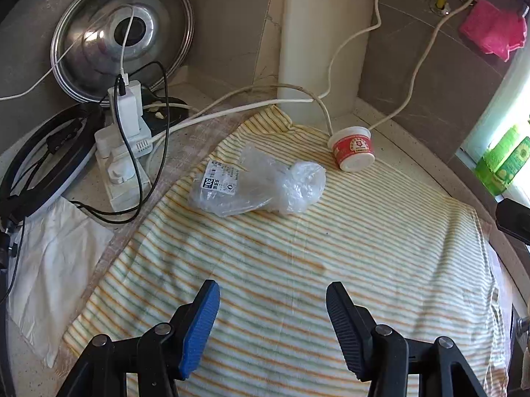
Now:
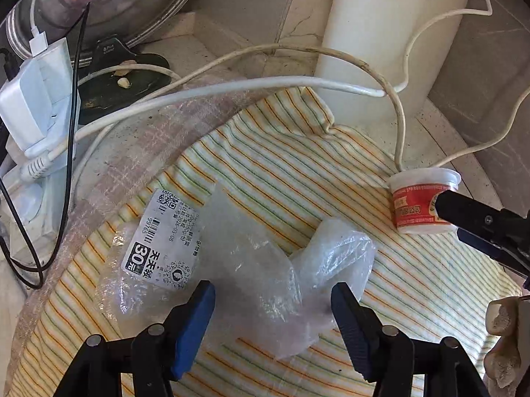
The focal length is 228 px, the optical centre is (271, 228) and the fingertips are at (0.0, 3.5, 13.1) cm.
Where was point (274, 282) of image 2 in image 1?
[283, 174]
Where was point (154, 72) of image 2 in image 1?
[178, 108]
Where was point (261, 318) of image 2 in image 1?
[279, 190]
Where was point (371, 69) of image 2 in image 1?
[304, 89]
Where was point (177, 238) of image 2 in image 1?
[226, 174]
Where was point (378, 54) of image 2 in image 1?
[310, 78]
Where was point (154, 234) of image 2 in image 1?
[214, 174]
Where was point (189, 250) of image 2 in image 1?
[233, 178]
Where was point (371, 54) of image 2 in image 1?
[305, 79]
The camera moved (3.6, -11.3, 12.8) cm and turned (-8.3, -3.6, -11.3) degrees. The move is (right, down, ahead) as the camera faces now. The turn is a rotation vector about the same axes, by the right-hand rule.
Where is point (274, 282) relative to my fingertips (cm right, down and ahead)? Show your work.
Match in image 1: (283, 174)
Lens distortion: small
With the camera's turn undone = (283, 174) rotated by (8.3, 3.6, 11.3) degrees = (313, 142)
Disparity in y = 142 − 282 = -140 px
Pixels from centre = 142 − 228 = -86 px
Depth = (focal length × move down − pixels from centre × move ahead) ÷ disparity = (228 × (-11.3) − (-86) × 12.8) ÷ (-140) = (-2576.4 − (-1100.8)) ÷ (-140) = -1475.6 ÷ (-140) = 10.5 cm
Right of the camera = (x − centre x) × depth ÷ focal length = (274 − 271) × 10.5 ÷ 228 = 0.1 cm
Down from the camera = (y − centre y) × depth ÷ focal length = (282 − 228) × 10.5 ÷ 228 = 2.5 cm
From the fingertips = (right, down, depth) − fingertips = (0.1, 2.5, 10.5) − (0.0, 3.5, 13.1) = (0.1, -1.0, -2.6) cm
Between the fingers? maybe
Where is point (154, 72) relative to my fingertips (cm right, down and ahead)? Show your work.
Match in image 1: (178, 108)
Lens distortion: too large to triangulate
Depth by eye ≈ 18.1 cm
Right of the camera ≈ -12.9 cm
Down from the camera ≈ -17.2 cm
From the fingertips = (right, down, depth) − fingertips = (-12.9, -17.2, 18.1) − (0.0, 3.5, 13.1) = (-12.9, -20.7, 5.0) cm
Between the fingers? no
